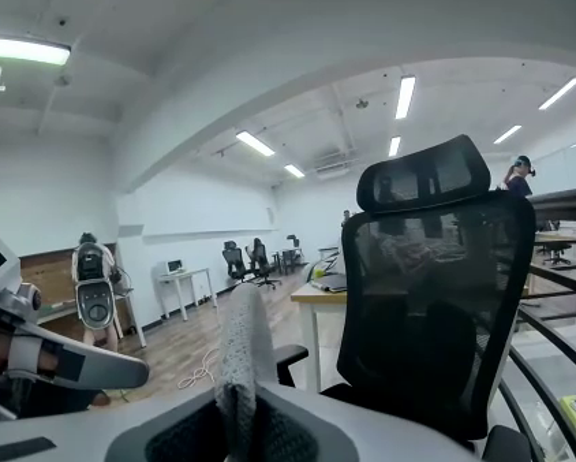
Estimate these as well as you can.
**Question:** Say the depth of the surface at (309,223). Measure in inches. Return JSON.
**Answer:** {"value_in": 252.9}

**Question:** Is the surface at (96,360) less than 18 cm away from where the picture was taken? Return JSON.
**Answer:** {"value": true}

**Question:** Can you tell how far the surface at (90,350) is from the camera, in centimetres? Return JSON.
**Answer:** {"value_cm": 7.6}

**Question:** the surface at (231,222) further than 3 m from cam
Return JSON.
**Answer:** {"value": true}

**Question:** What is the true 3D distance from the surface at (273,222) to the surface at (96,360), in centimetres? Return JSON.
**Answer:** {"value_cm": 638.2}

